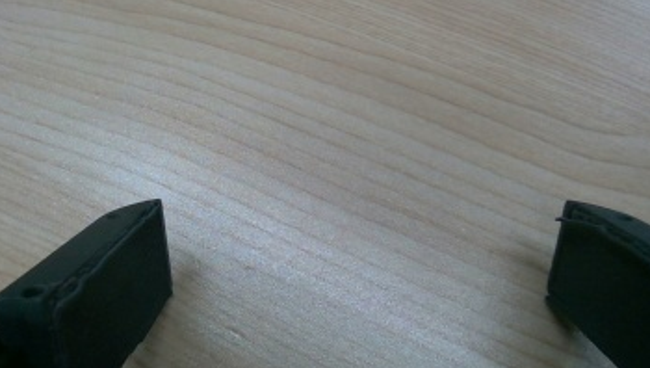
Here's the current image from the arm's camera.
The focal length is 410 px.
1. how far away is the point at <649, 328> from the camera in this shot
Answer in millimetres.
It's 64 mm away.
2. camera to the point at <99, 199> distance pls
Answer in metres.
Its depth is about 0.107 m.
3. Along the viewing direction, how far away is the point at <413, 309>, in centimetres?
Close to 9.3 cm.
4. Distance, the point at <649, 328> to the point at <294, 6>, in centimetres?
My estimate is 13.0 cm.
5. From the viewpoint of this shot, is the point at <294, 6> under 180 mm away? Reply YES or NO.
YES
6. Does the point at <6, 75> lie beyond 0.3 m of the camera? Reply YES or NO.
NO
